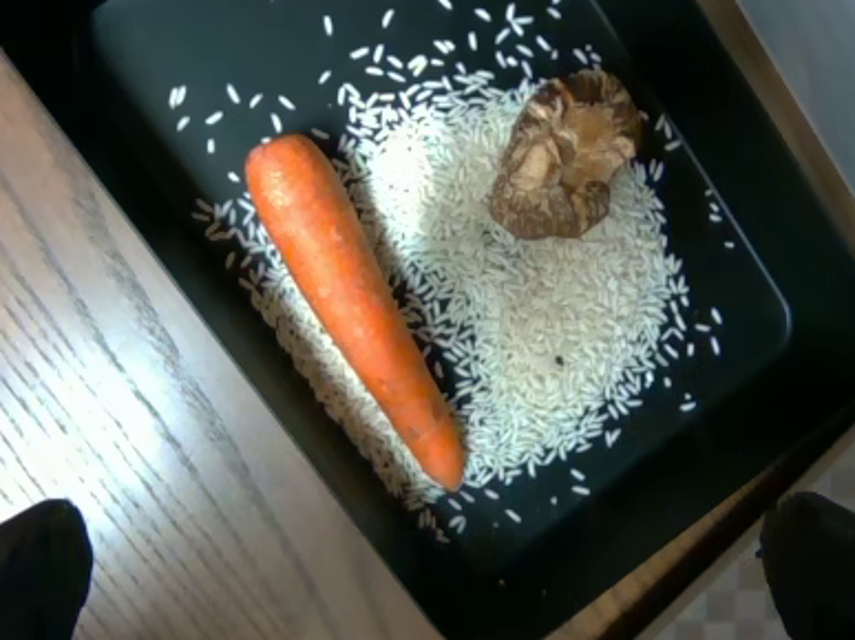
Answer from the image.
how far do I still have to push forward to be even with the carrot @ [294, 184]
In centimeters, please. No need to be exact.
around 15 cm
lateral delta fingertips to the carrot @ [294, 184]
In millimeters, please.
42 mm to the left
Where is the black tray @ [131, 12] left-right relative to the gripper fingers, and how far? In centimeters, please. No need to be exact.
10 cm to the left
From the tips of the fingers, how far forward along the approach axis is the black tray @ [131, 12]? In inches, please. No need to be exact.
around 8 in
